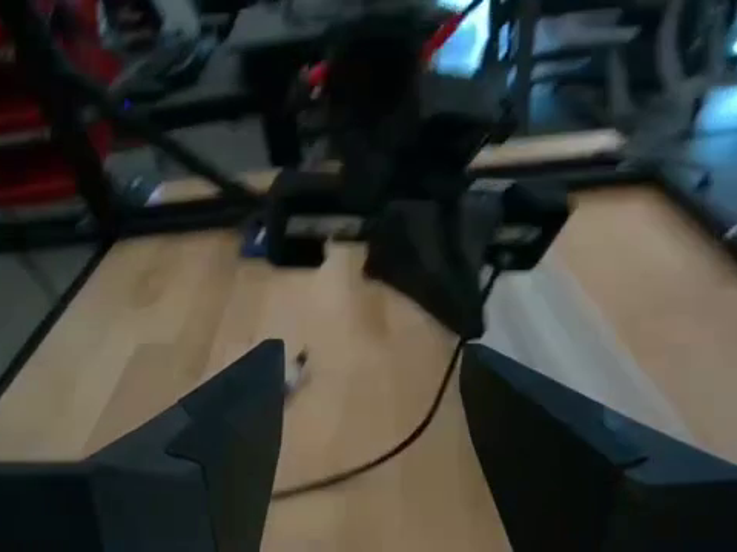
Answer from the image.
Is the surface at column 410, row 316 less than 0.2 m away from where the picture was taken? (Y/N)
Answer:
N
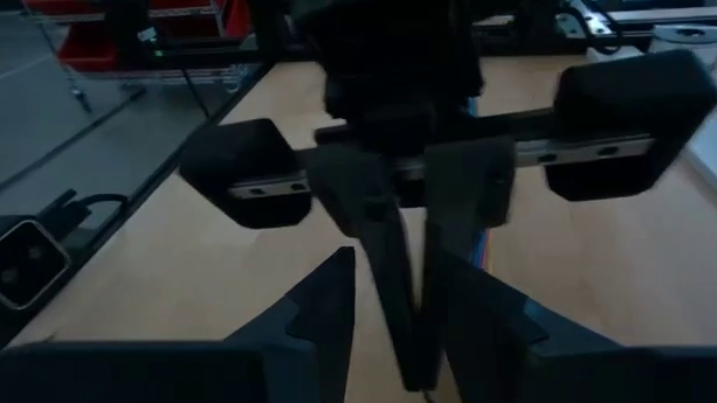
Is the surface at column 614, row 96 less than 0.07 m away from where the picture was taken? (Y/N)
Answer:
N
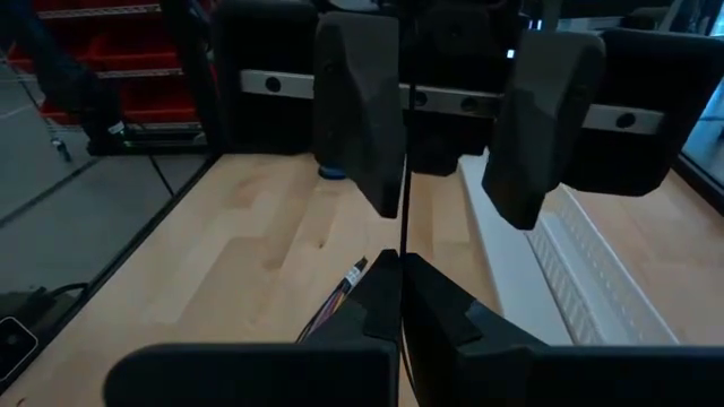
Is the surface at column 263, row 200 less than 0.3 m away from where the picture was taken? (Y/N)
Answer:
N
